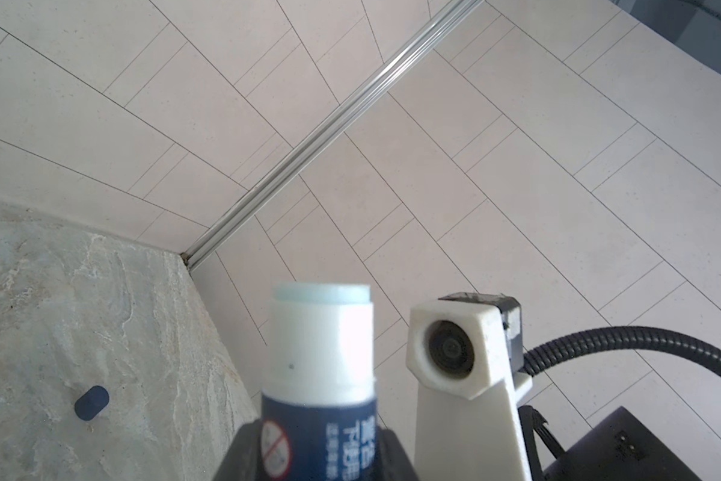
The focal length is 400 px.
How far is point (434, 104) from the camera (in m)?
0.810
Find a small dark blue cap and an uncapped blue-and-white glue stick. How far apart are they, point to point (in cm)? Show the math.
Small dark blue cap: pixel (92, 404), depth ≈ 44.0 cm
Uncapped blue-and-white glue stick: pixel (316, 360), depth ≈ 7.9 cm
Offset in the image plane ≈ 29.0 cm
Depth offset = 44.0 - 7.9 = 36.1 cm
Total distance = √(offset in the image plane² + depth offset²) = √(29.0² + 36.1²) = 46.3 cm
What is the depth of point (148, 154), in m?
0.672
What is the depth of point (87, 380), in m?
0.478
